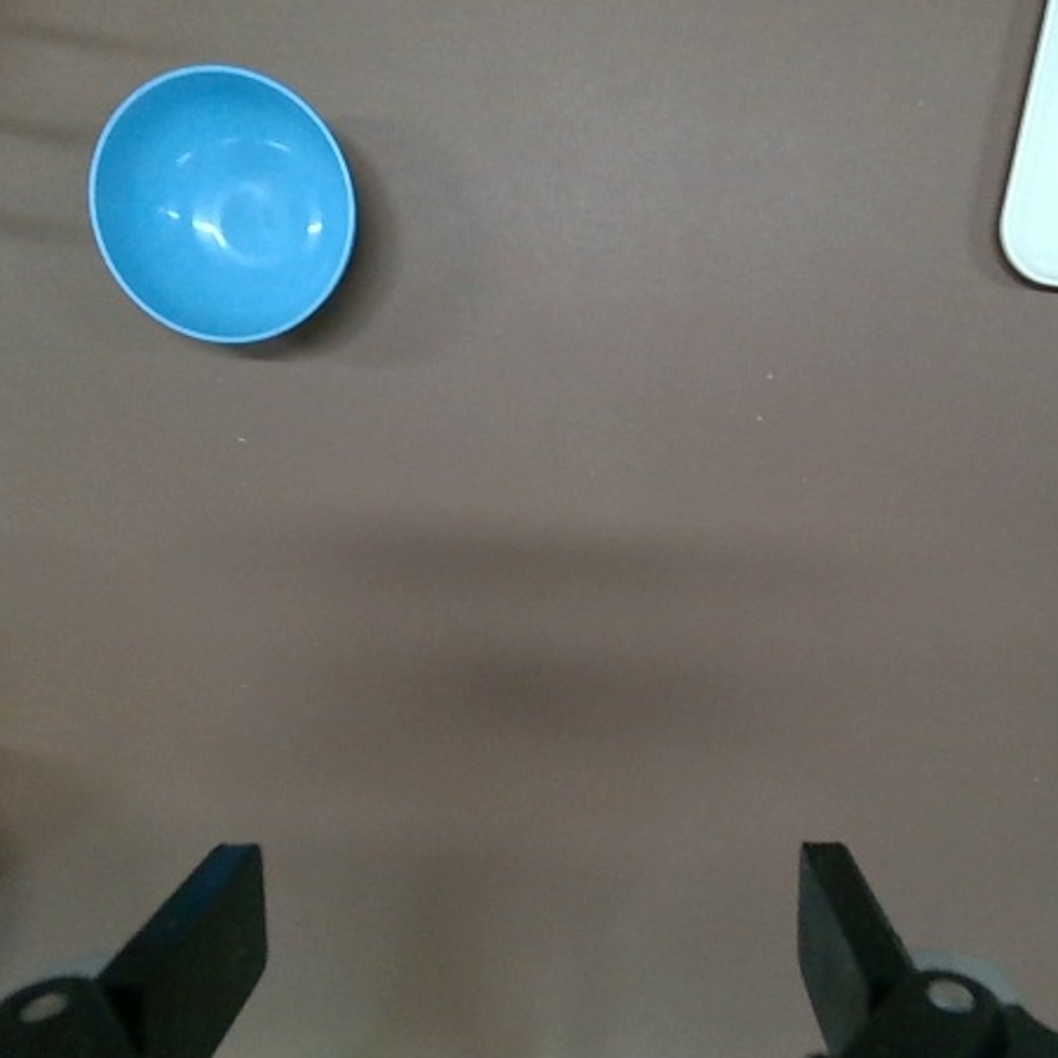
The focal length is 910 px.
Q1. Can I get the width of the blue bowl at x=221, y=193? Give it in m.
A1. about 0.131 m

